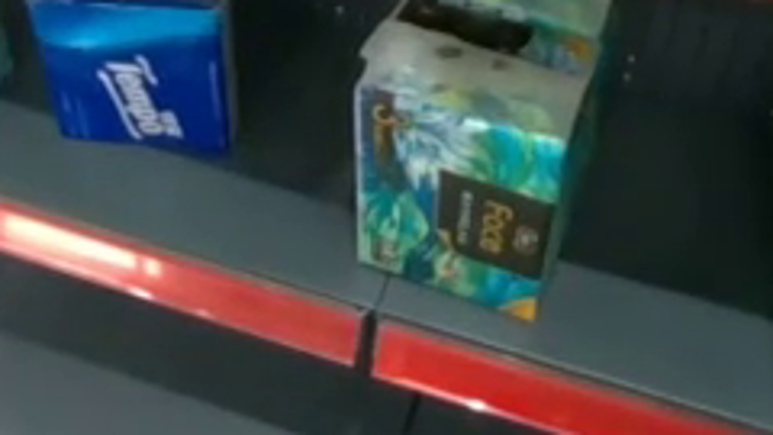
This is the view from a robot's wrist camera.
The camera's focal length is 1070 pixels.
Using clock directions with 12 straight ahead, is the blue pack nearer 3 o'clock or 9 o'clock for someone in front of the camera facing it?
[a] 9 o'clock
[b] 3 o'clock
[b] 3 o'clock
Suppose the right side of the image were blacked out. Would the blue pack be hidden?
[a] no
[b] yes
[a] no
